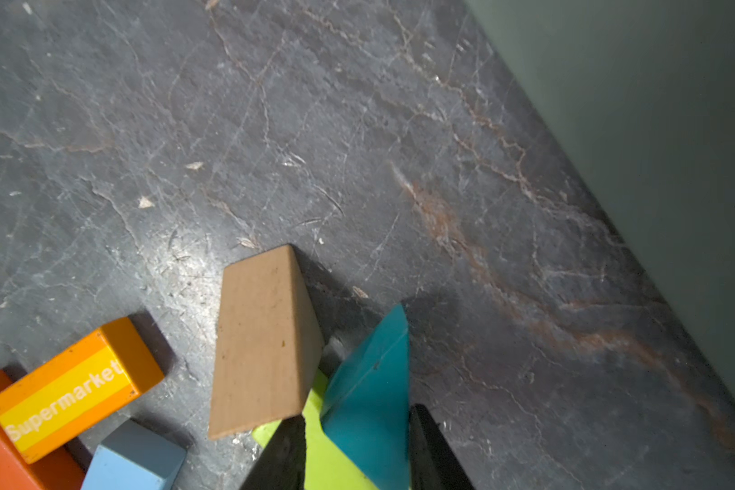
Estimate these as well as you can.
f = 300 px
[INFO] fingertip-to-teal triangular block lateral offset: 0.3 cm to the right.
[INFO] the teal triangular block z-depth: 9.1 cm.
[INFO] wrist image vertical delta from the tool axis to the teal triangular block: 1.1 cm up.
